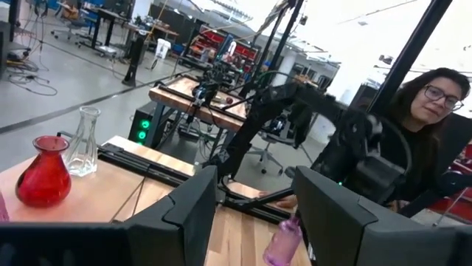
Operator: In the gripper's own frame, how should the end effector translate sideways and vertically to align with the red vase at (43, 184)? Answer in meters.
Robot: Left by 0.300 meters / down by 0.134 meters
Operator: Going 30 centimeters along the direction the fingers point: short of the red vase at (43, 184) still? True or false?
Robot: False
